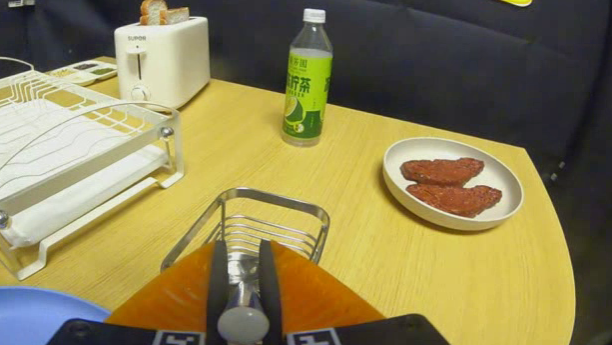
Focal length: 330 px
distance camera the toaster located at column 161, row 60 approximately 16.8 in
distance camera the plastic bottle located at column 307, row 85 approximately 15.9 in
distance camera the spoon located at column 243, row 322 approximately 3.3 in
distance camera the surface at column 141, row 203 approximately 12.5 in
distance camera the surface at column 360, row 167 approximately 16.5 in
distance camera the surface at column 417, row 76 approximately 25.0 in
